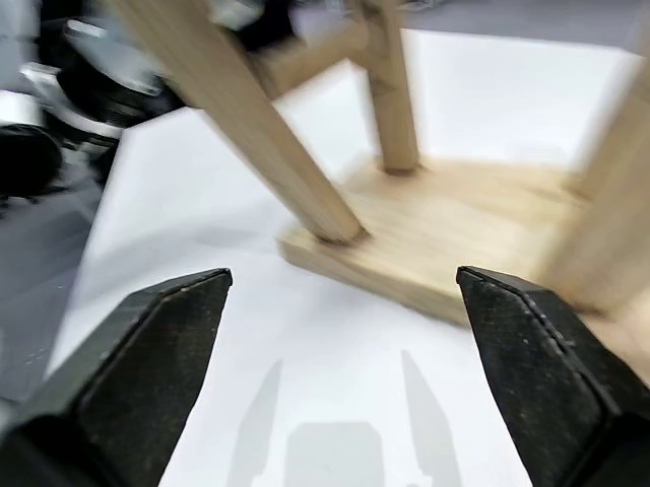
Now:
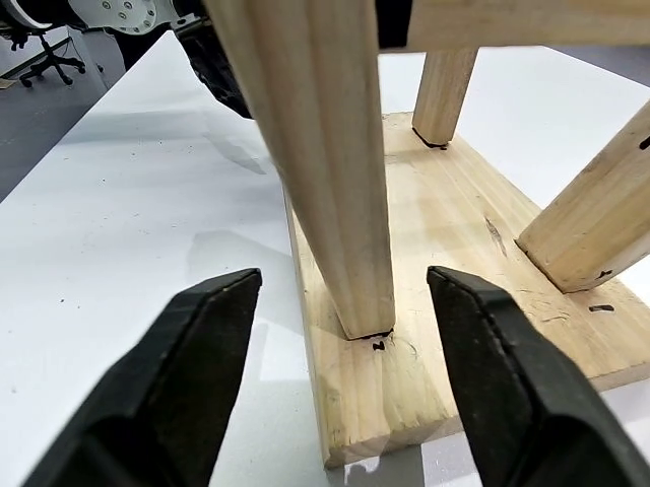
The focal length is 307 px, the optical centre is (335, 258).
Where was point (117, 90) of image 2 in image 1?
[107, 196]
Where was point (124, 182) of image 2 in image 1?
[153, 269]
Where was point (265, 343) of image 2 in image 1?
[313, 348]
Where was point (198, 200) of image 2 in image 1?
[218, 263]
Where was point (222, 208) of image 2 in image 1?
[239, 263]
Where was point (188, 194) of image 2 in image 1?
[208, 261]
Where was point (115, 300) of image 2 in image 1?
hidden
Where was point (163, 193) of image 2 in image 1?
[187, 267]
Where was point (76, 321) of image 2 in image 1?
hidden
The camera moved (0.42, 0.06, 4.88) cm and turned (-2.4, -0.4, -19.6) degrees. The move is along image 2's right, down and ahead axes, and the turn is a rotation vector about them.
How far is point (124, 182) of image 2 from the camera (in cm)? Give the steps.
Match in image 1: (153, 269)
Lens distortion: small
Without the rotation = (153, 269) rotated by (2.4, 0.4, 19.6) degrees = (164, 195)
Parallax in x = 164 - 124 = 40 px
Pixels from centre = 164 - 335 = -171 px
Depth = (focal length * move right - pixels from centre * move ahead) / parallax = (307 * 0.42 - (-171) * 4.88) / 40 = (128.94 - (-834.48)) / 40 = 963.42 / 40 = 24.1 cm
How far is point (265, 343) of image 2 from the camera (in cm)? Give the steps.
Match in image 1: (313, 348)
Lens distortion: small
Without the rotation = (313, 348) rotated by (2.4, 0.4, 19.6) degrees = (289, 322)
Parallax in x = 289 - 265 = 24 px
Pixels from centre = 289 - 335 = -46 px
Depth = (focal length * move right - pixels from centre * move ahead) / parallax = (307 * 0.42 - (-46) * 4.88) / 24 = (128.94 - (-224.48)) / 24 = 353.42 / 24 = 14.7 cm
